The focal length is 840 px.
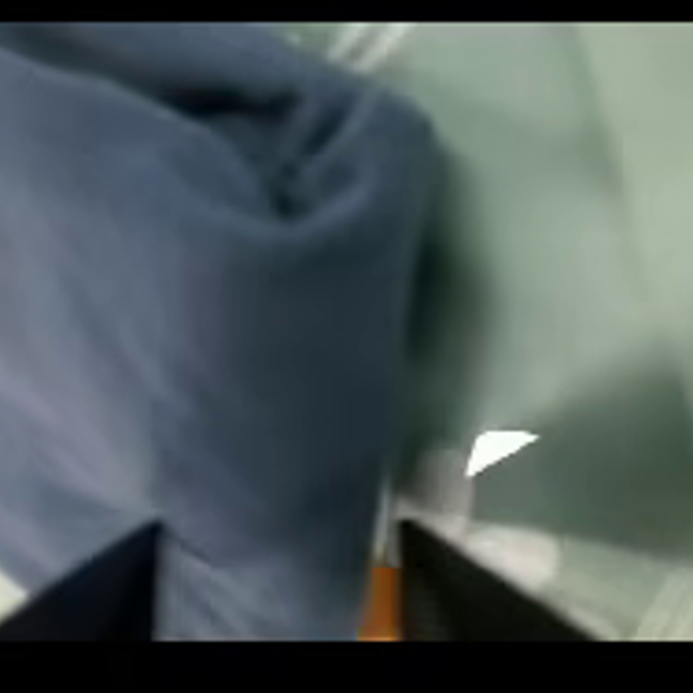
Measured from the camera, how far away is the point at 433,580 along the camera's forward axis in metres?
0.17

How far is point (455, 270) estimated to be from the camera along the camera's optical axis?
0.14 m

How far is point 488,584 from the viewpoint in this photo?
156 millimetres

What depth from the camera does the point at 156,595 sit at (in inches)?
7.11

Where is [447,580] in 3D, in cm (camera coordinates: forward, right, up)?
(15.9, 1.9, -4.4)

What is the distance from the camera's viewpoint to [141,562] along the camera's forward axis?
165 mm

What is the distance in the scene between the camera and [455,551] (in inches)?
6.79

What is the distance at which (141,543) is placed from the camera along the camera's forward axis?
172mm

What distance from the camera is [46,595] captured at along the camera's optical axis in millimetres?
143

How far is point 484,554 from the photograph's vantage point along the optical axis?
0.574 feet
